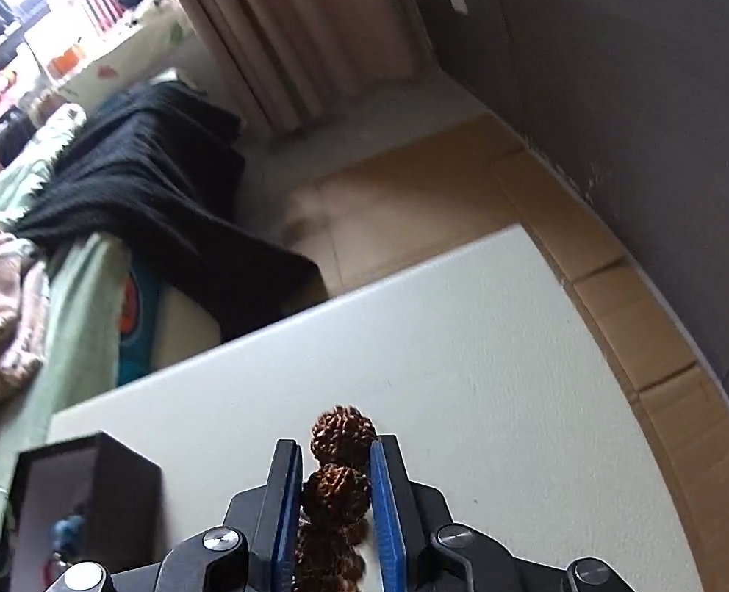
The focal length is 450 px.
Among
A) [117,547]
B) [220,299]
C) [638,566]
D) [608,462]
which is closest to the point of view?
[638,566]

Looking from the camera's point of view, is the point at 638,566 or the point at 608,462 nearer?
the point at 638,566

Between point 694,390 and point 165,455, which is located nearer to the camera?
point 165,455

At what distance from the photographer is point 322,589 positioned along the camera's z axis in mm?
98

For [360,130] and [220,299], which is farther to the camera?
[360,130]

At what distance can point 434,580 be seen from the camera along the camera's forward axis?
0.066 meters

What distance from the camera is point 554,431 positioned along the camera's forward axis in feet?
0.634

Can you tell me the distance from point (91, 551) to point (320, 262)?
0.904 metres

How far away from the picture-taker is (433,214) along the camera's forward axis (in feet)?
3.370

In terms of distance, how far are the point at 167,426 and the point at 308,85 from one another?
1394 mm

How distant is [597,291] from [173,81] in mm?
1163

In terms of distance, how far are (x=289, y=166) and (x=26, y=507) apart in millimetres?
1337

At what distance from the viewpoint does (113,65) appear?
4.242 ft

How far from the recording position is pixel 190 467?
255mm

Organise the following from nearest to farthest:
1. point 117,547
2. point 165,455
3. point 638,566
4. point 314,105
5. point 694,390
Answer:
point 638,566, point 117,547, point 165,455, point 694,390, point 314,105

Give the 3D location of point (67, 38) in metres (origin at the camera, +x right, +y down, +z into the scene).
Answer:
(-1.444, -1.355, 1.649)

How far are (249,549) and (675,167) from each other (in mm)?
695

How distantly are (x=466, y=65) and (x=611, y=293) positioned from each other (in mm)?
879

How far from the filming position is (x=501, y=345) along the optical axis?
23.4cm

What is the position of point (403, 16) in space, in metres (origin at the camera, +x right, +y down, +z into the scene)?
(0.145, -0.950, 1.322)

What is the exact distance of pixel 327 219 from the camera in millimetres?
1162

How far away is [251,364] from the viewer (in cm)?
29.3

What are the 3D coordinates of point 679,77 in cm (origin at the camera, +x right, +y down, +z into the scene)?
(40.4, -28.8, 42.5)
